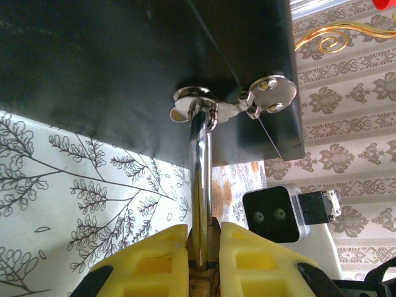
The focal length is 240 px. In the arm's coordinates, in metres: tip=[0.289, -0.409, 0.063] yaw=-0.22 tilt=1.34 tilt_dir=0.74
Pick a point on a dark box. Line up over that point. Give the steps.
Dark box: pixel (123, 62)
Where the gripper would land: (115, 242)
Gap right in the image ≈ -0.062 m, after correcting for the viewing angle (in raw pixels, the point is right of the landing spot)
Gap up in the image ≈ 0.031 m
Image right, in the arm's axes = (cos(yaw), sin(yaw)) = (cos(-0.22), sin(-0.22)) = (0.976, -0.218)
Image up, in the arm's axes = (-sin(yaw), cos(yaw)) = (0.218, 0.976)
Move = gap right × image right + gap up × image up = -0.062 × (0.976, -0.218) + 0.031 × (0.218, 0.976) = (-0.054, 0.044) m
New position = tip + move = (0.289, -0.409) + (-0.054, 0.044) = (0.235, -0.365) m
Distance to move = √((-0.054)² + 0.044²) = 0.070 m
Already lined up (within 0.02 m)? 0.070 ≥ 0.02, so no
